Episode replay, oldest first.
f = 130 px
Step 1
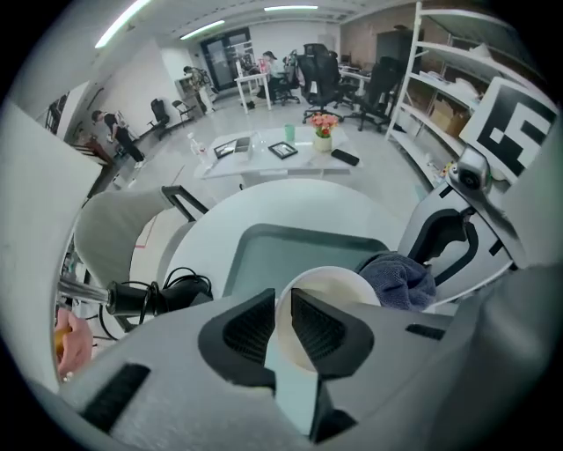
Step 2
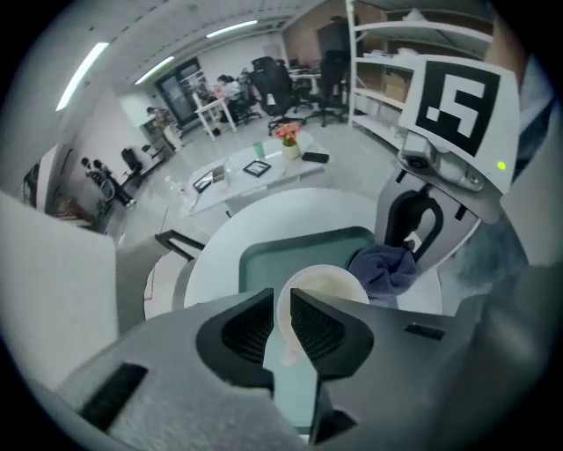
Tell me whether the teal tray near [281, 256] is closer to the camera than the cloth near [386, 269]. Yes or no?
No.
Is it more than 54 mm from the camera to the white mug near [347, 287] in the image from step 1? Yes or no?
Yes.
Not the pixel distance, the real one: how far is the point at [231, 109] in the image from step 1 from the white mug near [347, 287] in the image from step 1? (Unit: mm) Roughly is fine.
4076 mm or so.
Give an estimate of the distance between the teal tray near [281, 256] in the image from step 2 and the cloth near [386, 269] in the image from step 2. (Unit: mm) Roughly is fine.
Close to 161 mm.
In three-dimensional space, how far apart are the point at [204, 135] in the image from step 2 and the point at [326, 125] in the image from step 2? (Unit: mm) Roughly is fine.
They're about 3151 mm apart.
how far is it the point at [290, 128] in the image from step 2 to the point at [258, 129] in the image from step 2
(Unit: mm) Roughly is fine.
Roughly 2149 mm in a straight line.
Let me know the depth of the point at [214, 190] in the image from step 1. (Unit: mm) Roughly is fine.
That's 836 mm.
